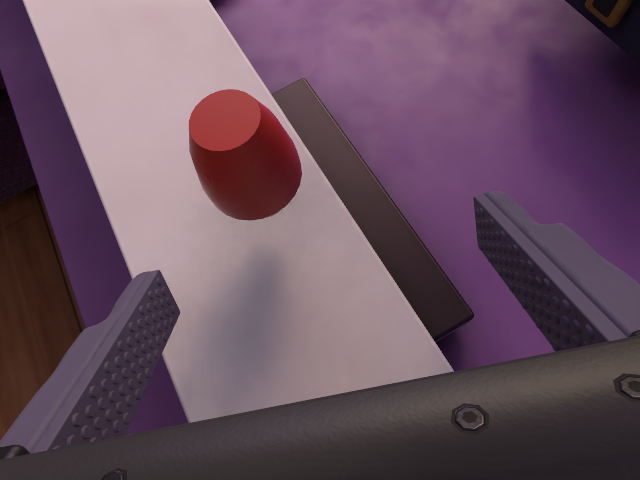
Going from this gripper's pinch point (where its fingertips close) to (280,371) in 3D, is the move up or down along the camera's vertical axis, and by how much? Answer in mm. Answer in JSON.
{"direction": "down", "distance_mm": 46}

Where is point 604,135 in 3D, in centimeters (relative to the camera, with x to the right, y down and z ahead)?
(15.5, -5.7, 23.5)

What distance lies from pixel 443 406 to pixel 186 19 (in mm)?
258

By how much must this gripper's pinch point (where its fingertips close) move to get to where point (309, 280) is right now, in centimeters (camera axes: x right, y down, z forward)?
(-0.4, 1.1, 3.0)

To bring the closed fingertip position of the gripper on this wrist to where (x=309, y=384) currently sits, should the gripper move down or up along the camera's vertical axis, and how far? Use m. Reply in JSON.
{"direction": "down", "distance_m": 0.050}

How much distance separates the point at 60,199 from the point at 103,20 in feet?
0.619

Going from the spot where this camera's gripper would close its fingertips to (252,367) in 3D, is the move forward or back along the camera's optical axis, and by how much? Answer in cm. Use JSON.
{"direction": "forward", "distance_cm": 2.0}

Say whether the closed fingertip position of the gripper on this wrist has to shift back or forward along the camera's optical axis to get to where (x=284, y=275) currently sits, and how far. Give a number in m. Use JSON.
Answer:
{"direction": "forward", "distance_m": 0.032}

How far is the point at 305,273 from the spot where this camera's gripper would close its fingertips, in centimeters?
3.3

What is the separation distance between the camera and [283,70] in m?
0.277

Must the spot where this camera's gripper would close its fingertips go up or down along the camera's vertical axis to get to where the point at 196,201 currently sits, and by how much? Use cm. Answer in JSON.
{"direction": "up", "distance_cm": 2.4}

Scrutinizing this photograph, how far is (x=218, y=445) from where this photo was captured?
62mm

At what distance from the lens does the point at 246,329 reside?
0.585 feet

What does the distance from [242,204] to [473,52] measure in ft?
0.658

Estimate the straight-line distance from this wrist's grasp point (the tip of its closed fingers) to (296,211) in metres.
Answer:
0.048

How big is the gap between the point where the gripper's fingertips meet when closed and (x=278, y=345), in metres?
0.046

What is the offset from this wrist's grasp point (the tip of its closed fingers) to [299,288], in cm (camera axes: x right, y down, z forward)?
(-0.8, 1.4, 2.9)

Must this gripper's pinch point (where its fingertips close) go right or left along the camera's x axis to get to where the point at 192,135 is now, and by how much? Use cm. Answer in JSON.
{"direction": "left", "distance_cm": 3.7}

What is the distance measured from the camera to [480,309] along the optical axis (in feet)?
0.686

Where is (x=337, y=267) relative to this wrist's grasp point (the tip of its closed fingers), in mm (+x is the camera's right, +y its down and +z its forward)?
(8, 6, 31)
